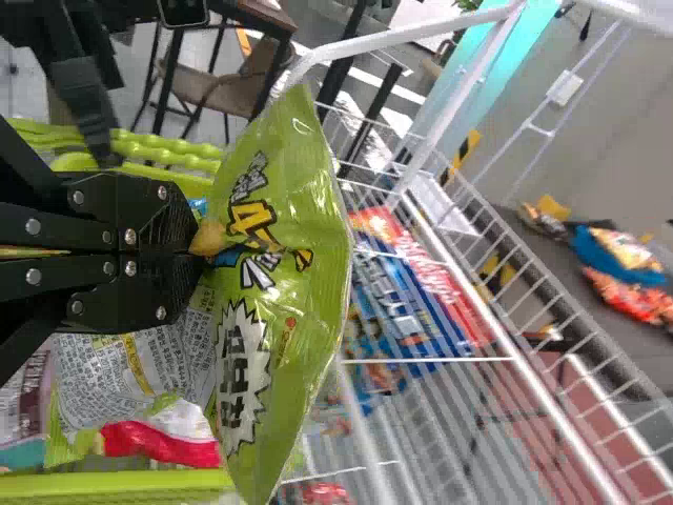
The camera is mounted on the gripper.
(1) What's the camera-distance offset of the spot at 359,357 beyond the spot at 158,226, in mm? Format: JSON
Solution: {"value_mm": 392}
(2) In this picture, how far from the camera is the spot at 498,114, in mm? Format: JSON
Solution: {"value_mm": 2030}
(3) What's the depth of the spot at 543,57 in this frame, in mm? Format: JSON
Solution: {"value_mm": 1832}
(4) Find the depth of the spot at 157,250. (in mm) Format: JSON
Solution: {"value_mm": 150}
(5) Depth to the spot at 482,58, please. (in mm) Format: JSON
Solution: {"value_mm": 585}
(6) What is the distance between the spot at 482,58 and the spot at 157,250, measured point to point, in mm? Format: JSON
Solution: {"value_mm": 579}
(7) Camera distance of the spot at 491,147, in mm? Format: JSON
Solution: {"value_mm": 2043}
